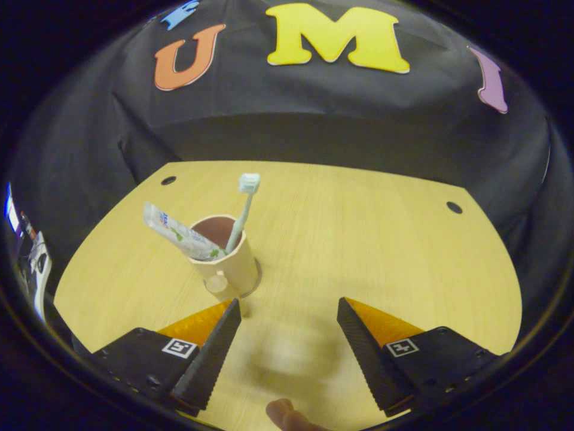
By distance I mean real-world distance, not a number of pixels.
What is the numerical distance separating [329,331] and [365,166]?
0.450m

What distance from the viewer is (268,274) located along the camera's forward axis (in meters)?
0.280

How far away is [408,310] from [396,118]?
44.0 cm

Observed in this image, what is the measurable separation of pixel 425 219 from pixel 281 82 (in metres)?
0.490

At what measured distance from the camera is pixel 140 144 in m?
0.555

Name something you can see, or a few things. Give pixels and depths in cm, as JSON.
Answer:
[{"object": "cup", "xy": [229, 260], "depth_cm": 18.4}]

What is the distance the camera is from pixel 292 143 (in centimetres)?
47.2

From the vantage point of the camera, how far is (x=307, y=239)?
1.086 feet

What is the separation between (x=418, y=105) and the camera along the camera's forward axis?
280 mm

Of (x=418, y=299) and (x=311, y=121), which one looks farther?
(x=311, y=121)

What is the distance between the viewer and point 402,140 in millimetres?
375

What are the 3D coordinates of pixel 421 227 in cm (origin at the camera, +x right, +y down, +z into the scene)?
(28.6, 2.7, 33.5)

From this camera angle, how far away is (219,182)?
19.28 inches

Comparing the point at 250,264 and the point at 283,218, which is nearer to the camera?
the point at 250,264

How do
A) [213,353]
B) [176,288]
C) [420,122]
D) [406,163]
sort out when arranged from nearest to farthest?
[213,353] → [176,288] → [420,122] → [406,163]

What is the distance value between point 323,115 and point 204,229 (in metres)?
0.379

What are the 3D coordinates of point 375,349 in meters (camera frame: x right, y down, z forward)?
(0.043, 0.074, 0.064)

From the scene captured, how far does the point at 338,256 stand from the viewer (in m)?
0.298
